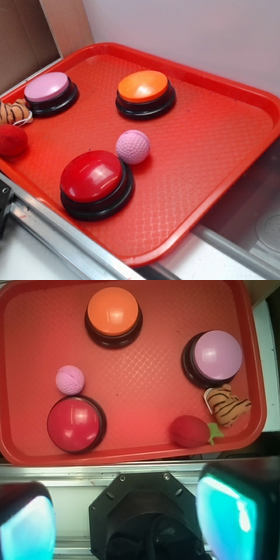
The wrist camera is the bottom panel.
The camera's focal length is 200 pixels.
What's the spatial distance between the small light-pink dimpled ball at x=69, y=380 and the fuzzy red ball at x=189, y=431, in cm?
17.8 cm
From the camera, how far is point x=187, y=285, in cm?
31.4 cm
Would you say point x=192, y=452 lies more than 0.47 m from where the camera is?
no
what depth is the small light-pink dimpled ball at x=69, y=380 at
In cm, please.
26.2 cm
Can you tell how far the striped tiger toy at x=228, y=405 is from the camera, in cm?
27.4 cm
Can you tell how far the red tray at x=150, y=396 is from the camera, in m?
0.299 m
